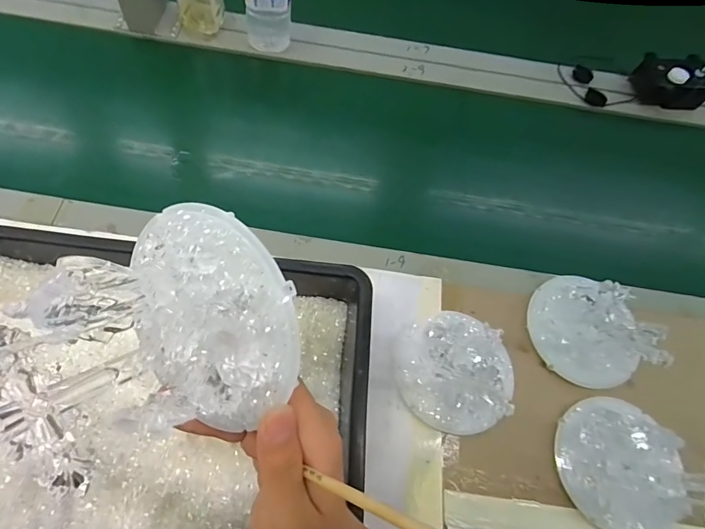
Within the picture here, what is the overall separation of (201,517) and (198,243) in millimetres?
273

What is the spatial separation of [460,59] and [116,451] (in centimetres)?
71.5

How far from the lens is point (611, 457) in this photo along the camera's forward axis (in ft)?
1.46

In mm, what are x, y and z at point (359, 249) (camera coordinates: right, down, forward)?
(7, -19, 517)

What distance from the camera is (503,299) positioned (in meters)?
0.53

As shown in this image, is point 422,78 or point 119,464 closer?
point 119,464

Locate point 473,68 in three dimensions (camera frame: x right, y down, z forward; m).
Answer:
(0.193, -0.317, 0.693)

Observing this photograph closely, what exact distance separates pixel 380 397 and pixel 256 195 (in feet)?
1.95

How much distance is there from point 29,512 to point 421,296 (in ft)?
1.40

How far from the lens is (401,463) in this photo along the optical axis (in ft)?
1.42

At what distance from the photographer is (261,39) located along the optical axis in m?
0.64

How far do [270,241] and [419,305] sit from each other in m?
0.20

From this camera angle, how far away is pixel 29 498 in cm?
32.9

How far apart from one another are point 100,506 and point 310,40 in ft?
2.19

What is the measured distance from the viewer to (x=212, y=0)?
1.972 feet

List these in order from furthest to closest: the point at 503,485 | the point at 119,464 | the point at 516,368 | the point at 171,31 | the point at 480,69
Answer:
the point at 480,69, the point at 171,31, the point at 516,368, the point at 503,485, the point at 119,464

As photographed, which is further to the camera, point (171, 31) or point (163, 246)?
point (171, 31)

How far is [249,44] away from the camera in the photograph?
0.65 m

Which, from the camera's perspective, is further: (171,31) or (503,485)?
(171,31)

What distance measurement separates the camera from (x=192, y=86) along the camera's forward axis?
78.9 centimetres

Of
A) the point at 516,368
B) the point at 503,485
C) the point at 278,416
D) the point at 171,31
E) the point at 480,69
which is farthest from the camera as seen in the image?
the point at 480,69

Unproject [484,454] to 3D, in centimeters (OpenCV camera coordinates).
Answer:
(13.6, 19.8, 44.6)

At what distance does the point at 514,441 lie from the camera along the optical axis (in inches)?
17.92
